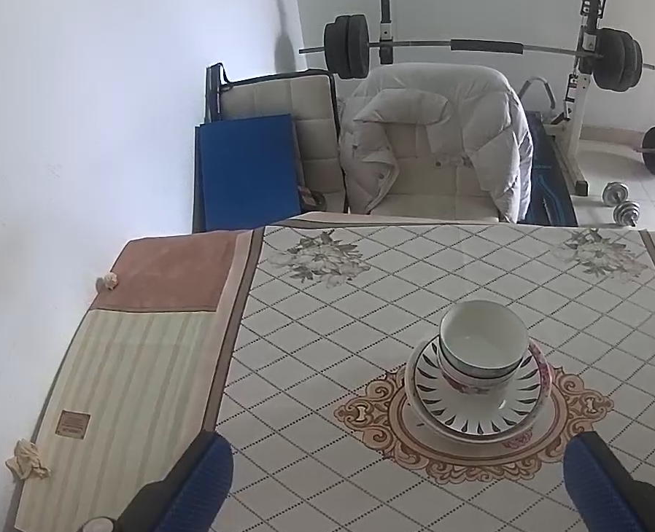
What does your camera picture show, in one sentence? It shows stacked dishes on a patterned table, with chairs and weightlifting equipment behind it.
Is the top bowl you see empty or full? The top bowl is empty.
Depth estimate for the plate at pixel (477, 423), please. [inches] 21.5
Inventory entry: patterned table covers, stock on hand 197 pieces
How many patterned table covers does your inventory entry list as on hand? The entry lists 197 pieces on hand.
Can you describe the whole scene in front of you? A table with a diamond-patterned cover holds a stack of bowls and plates, with a striped cloth piece along its left side. Behind it are cushioned chairs, one draped with a puffy white item, and a flat blue panel. A barbell on a rack and some dumbbells are at the back of the room.
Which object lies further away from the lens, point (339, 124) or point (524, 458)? point (339, 124)
